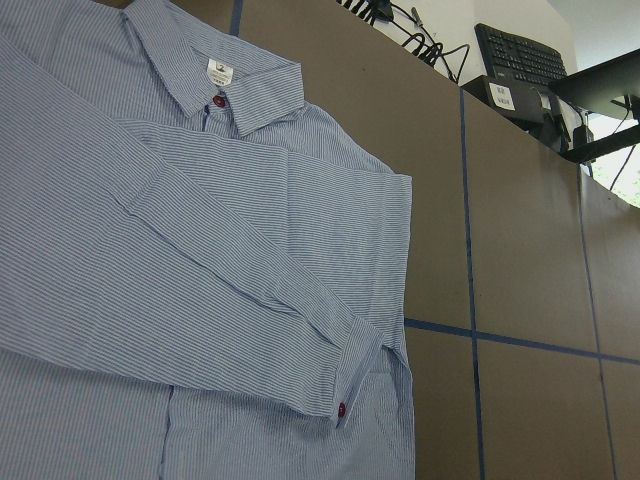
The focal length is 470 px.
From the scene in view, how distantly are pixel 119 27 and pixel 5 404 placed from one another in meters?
0.311

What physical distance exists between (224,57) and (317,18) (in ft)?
0.546

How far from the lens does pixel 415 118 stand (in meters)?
0.660

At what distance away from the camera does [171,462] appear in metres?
0.351

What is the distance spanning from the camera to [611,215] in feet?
3.566

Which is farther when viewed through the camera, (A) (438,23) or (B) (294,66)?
(A) (438,23)

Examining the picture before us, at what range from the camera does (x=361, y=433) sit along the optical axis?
0.468 m

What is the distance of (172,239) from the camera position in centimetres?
38.8

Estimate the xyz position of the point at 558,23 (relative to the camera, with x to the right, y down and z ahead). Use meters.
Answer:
(0.748, -0.690, 1.457)

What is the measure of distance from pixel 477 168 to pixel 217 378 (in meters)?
0.542

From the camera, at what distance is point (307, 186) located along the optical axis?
49.9 centimetres

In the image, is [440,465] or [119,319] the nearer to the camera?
[119,319]

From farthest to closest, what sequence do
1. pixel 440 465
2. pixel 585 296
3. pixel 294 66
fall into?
1. pixel 585 296
2. pixel 440 465
3. pixel 294 66

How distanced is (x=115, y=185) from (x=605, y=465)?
89.9 cm

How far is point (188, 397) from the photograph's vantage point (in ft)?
1.216

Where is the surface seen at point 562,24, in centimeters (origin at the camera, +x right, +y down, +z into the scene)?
(77.1, -69.6, 147.5)

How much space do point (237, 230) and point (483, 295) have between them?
0.405 meters

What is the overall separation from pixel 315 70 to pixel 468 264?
0.341 m

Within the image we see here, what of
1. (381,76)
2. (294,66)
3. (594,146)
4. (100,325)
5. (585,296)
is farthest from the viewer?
(594,146)

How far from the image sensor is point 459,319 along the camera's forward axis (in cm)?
62.6

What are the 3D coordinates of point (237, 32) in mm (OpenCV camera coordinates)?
(-87, -220, 487)

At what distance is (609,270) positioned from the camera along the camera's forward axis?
1.005m

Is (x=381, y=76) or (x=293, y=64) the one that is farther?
(x=381, y=76)
